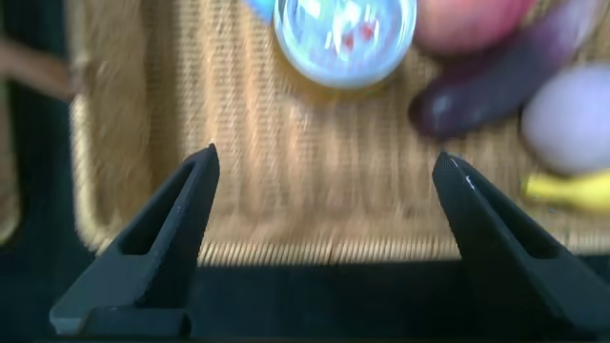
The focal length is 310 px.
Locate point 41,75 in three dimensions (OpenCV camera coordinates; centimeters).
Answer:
(-12.0, -4.6, 14.1)

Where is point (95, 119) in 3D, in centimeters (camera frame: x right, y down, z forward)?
(-11.0, -2.9, 16.3)

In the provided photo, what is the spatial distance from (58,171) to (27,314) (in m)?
0.113

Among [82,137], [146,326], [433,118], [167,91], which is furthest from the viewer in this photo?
[167,91]

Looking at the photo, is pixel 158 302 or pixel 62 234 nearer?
pixel 158 302

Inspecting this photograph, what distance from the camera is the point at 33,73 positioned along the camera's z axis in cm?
13.8

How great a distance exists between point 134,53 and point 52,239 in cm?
15.6

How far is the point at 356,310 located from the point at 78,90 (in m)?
0.230

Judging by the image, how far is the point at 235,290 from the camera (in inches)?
9.36

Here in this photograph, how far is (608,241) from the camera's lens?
0.552 feet

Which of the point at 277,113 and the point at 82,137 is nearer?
the point at 82,137

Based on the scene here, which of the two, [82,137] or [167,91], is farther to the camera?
[167,91]

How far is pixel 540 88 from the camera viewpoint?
0.199 meters

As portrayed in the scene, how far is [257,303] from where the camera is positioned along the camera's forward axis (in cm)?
23.8

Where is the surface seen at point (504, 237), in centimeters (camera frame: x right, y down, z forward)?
(5.5, 1.7, 8.3)

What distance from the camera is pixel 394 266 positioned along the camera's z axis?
0.237 meters

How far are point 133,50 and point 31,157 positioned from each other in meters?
0.122

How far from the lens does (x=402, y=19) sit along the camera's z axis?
132 millimetres

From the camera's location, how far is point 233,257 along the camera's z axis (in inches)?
6.52

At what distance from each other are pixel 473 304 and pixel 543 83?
6.56 inches

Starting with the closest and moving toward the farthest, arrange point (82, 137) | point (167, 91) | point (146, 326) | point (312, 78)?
point (146, 326), point (312, 78), point (82, 137), point (167, 91)

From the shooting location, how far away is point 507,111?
0.627 feet

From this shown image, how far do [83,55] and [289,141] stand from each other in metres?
0.130
